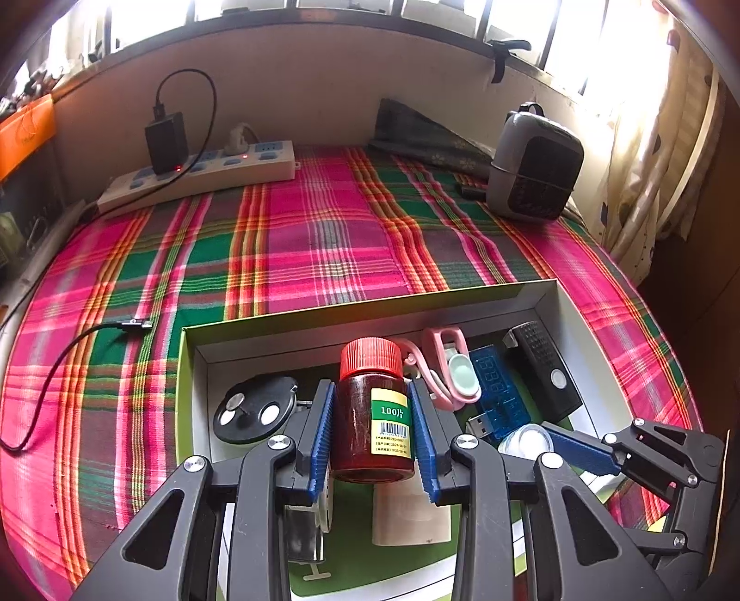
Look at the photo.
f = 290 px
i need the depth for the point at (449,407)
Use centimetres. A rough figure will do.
13 centimetres, roughly.
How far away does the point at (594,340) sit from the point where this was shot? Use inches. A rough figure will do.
About 6 inches.
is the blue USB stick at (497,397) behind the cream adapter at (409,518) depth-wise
Yes.
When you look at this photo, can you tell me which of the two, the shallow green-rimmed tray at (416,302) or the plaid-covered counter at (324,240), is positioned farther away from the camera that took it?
The plaid-covered counter is the more distant one.
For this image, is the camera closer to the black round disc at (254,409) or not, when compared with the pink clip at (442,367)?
Yes.
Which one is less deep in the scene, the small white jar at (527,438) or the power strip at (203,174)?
Should be the small white jar.
